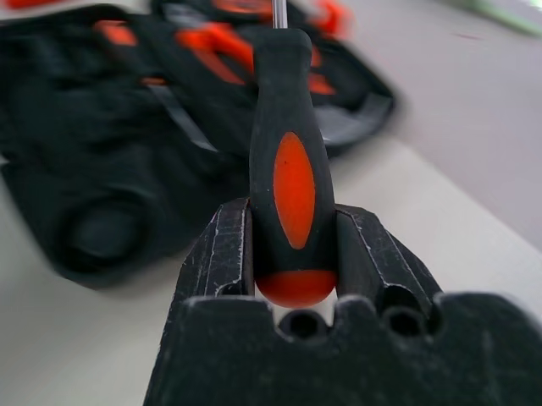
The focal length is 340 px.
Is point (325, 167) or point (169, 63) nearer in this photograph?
point (325, 167)

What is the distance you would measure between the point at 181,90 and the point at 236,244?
0.226 meters

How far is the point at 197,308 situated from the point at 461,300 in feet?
0.166

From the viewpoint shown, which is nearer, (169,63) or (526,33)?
(169,63)

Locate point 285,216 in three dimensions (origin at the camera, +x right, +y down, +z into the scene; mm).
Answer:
(5, 4, 90)

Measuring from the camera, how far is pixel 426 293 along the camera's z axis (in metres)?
0.065

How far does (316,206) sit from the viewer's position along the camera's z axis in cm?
9.2

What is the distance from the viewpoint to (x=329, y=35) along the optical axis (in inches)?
13.51

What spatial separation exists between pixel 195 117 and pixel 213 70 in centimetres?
5.1

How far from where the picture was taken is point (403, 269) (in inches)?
2.68

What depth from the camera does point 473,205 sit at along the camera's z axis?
261 millimetres

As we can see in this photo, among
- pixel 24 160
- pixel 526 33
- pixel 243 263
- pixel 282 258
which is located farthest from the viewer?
pixel 526 33

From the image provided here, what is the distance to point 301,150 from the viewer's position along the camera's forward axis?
0.317 feet

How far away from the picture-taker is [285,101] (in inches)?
4.04

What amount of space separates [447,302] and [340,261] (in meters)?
0.030

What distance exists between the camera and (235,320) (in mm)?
60

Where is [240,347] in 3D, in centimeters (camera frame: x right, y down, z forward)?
(-0.4, 2.4, 5.5)

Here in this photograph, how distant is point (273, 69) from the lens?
4.22 inches

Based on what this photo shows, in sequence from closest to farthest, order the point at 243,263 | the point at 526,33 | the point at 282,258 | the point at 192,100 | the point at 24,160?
the point at 243,263 → the point at 282,258 → the point at 24,160 → the point at 192,100 → the point at 526,33

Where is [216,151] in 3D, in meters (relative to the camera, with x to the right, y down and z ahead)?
(-0.036, -0.035, 0.241)

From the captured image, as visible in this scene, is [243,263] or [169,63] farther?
[169,63]

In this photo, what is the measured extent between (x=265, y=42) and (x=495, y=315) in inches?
3.85

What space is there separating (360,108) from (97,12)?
253 mm
